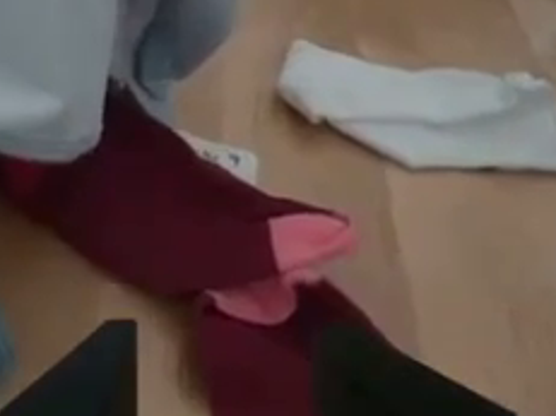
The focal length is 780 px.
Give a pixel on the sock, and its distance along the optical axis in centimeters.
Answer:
[225, 265], 29.9 centimeters

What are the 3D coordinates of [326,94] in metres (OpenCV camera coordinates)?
(0.025, -0.063, 0.446)

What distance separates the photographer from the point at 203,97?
0.428 meters

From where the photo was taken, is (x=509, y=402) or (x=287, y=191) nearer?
(x=509, y=402)

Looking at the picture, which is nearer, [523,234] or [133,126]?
[133,126]

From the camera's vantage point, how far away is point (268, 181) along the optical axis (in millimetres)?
385

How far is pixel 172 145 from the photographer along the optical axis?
33.9 cm

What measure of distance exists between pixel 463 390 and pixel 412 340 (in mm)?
251

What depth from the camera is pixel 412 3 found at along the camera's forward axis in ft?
1.925

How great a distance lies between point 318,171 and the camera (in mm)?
403

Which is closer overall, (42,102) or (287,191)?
(42,102)

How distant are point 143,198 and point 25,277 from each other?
6.0 centimetres

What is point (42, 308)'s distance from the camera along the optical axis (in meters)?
0.288

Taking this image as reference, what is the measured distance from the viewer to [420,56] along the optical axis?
0.526 m

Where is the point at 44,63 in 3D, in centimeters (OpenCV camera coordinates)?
(-6.3, -3.9, 20.4)

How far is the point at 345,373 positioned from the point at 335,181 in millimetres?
309

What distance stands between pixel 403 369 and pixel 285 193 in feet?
0.956

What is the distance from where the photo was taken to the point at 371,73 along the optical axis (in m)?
0.479
